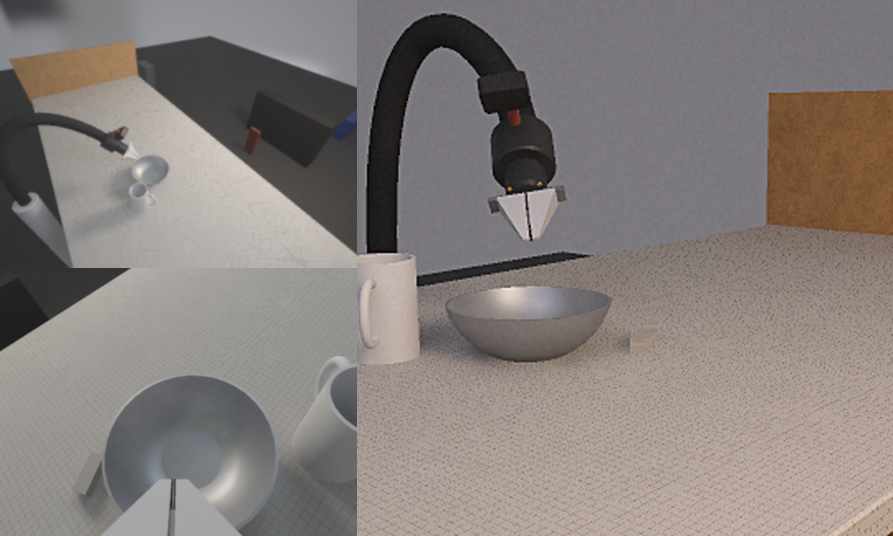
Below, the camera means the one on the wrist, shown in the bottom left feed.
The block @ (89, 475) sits 10.2 inches from the camera.
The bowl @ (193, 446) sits 10.6 inches from the camera.
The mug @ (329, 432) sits 6.9 inches from the camera.
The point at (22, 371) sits 15.9 inches from the camera.
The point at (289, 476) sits 9.4 inches from the camera.
